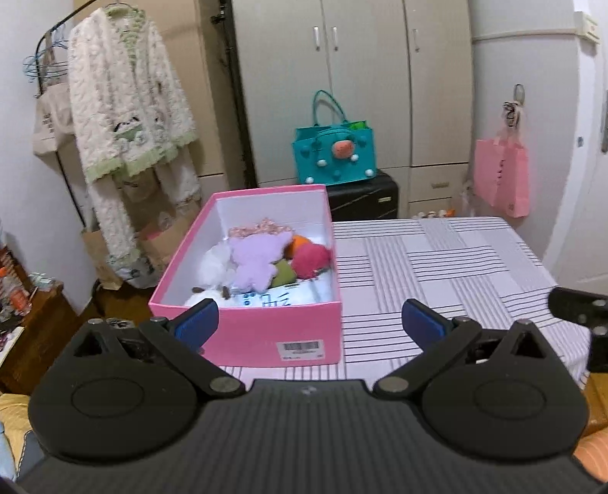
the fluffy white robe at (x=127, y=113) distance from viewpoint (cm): 73.6
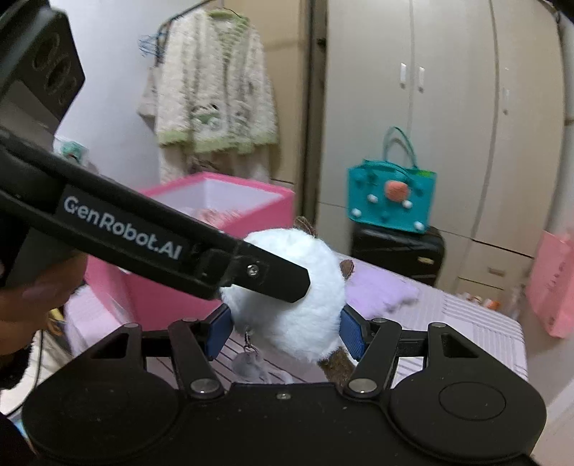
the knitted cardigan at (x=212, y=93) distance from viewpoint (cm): 87.9
